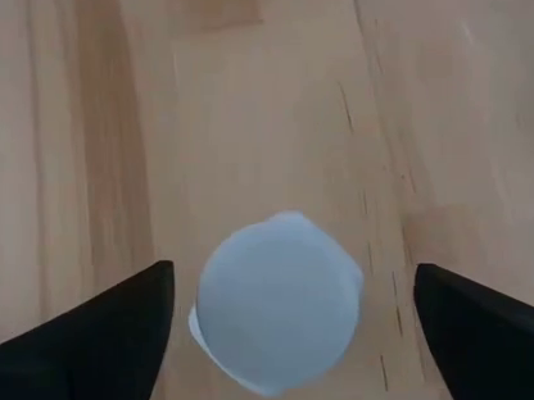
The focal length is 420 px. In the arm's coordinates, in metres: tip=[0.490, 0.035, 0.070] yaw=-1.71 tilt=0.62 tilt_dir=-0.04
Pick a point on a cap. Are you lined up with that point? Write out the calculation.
Cap: pixel (277, 303)
Going straight down, the gripper lands at: (303, 284)
Offset right in the image: about -0.006 m
Offset up in the image: about -0.005 m
Image right, in the arm's axes = (cos(yaw), sin(yaw)) = (cos(-1.71), sin(-1.71)) = (-0.139, -0.990)
Image up, in the arm's axes = (-sin(yaw), cos(yaw)) = (0.990, -0.139)
Move = offset right * image right + offset up * image up = -0.006 * (-0.139, -0.990) + (-0.005) * (0.990, -0.139) = (-0.004, 0.007) m
Goal = tip + move = (0.490, 0.035) + (-0.004, 0.007) = (0.486, 0.042) m
Length of the move = sqrt((-0.004)^2 + 0.007^2) = 0.008 m
Lined up (within 0.02 m)? 0.008 < 0.02, so yes
